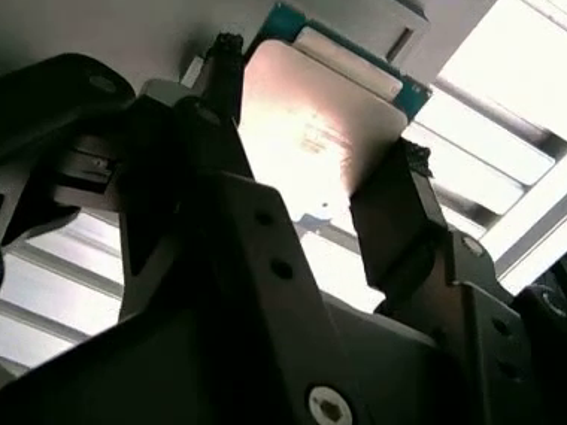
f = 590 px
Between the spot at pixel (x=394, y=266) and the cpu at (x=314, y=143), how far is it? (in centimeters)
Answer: 3.6 cm.
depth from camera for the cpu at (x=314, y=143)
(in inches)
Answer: 5.8 in.
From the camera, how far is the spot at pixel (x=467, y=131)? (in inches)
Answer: 8.8 in.
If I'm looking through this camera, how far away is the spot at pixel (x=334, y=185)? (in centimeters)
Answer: 15.5 cm.
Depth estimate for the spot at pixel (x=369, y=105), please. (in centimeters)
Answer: 14.1 cm.
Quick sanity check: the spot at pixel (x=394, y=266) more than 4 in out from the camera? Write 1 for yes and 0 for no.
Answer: 1
